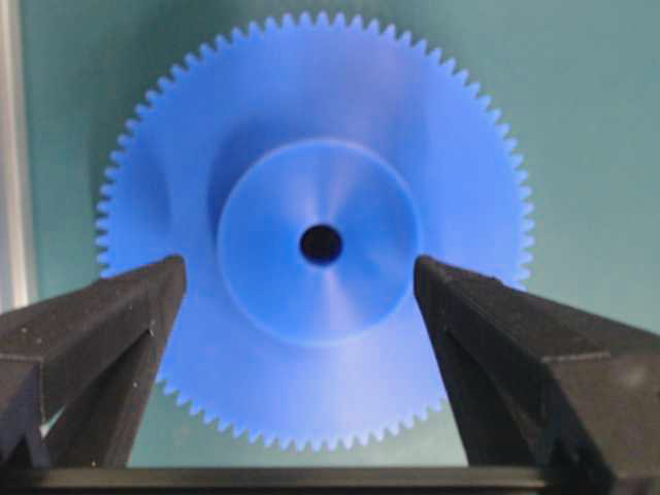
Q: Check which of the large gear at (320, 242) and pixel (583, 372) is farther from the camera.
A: large gear at (320, 242)
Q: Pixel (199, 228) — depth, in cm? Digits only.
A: 18.2
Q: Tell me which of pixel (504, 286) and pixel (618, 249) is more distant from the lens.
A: pixel (618, 249)
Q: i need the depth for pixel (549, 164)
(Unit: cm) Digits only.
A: 18.9
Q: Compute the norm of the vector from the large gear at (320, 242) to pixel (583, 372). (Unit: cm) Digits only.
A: 10.1
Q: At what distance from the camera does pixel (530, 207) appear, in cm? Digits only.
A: 18.6
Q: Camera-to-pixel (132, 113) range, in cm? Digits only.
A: 18.1
